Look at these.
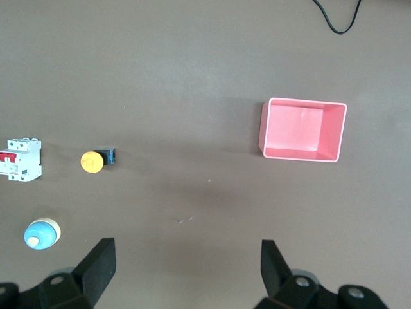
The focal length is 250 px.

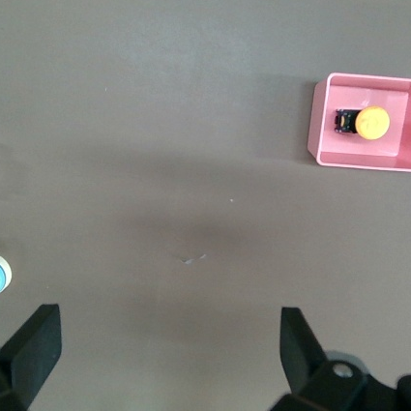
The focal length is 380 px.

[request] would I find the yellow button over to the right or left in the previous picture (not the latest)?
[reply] left
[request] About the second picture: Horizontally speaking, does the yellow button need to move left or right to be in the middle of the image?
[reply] left
